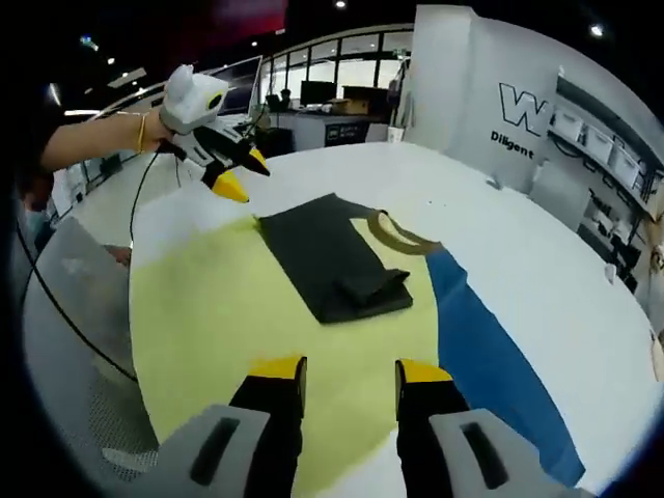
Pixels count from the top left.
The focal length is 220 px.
Input: Of pixel <460, 147> and pixel <455, 295>, which one is farther from the camera?
Output: Pixel <460, 147>.
Input: Please tell me the depth of pixel <386, 225> as seen from the camera. (in cm)
Output: About 36.0 centimeters.
Input: Give me the range from the camera to pixel <283, 308>. (in cm)
Output: About 23.3 centimeters.
Input: I need to know if pixel <314, 147> is closer than 100 centimeters to the camera. (Y/N)
Output: N.
Input: Between pixel <506, 165> and pixel <481, 340>, which is at greater depth?
Output: Pixel <506, 165>.
